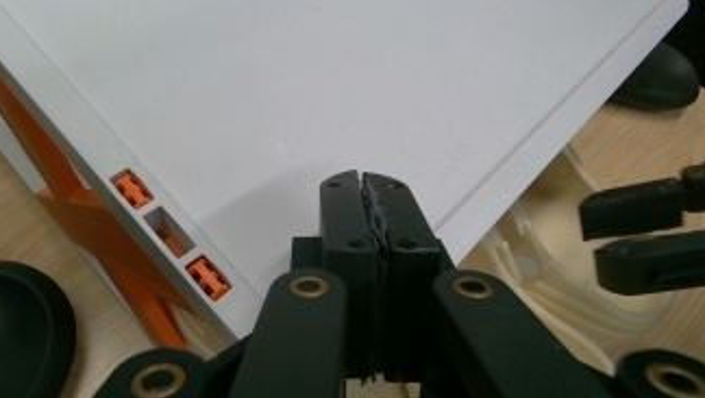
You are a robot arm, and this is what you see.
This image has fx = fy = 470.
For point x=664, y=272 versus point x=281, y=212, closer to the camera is point x=281, y=212.
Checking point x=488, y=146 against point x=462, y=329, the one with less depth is point x=462, y=329.
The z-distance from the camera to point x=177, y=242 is 10 centimetres.
